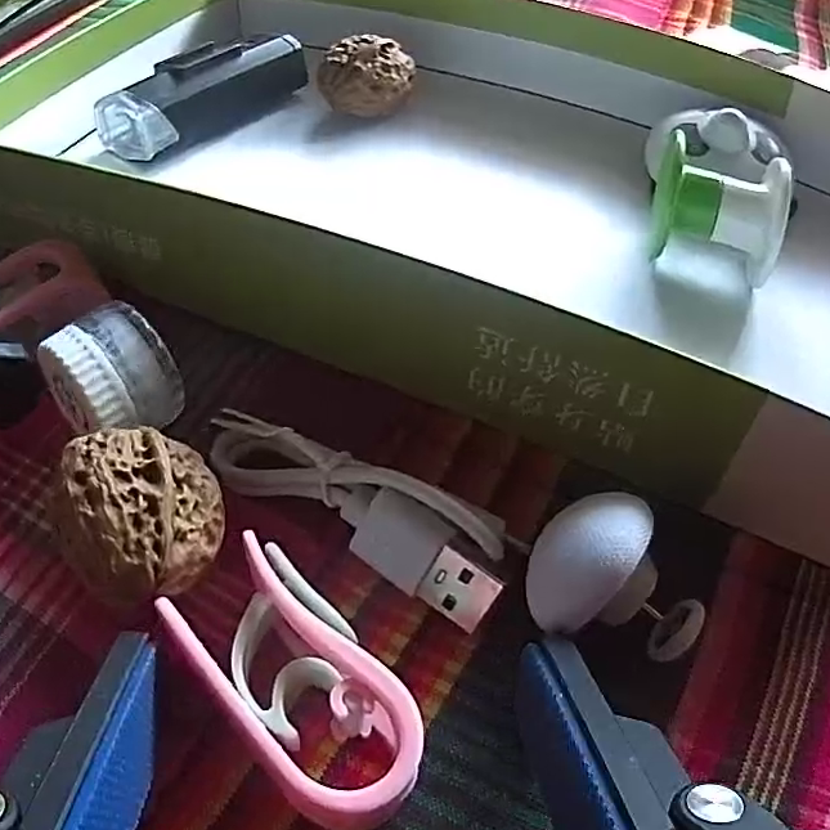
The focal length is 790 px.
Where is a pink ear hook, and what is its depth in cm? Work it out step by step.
Location: (366, 700)
Endpoints: (239, 735), (357, 643)
Size in pixels = sqrt((357 - 239)^2 + (735 - 643)^2) = 150 px
Real size ≈ 2.2 cm
Depth = focal length * real size / size in pixels = 790 * 2.2 / 150 = 11.6 cm
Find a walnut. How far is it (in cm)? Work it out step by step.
Location: (137, 508)
Endpoints: (56, 534), (220, 491)
Size in pixels = sqrt((220 - 56)^2 + (534 - 491)^2) = 170 px
Real size ≈ 2.8 cm
Depth = focal length * real size / size in pixels = 790 * 2.8 / 170 = 13.0 cm
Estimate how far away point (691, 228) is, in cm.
16.9
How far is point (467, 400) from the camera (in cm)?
15.0
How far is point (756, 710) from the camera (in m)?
0.118
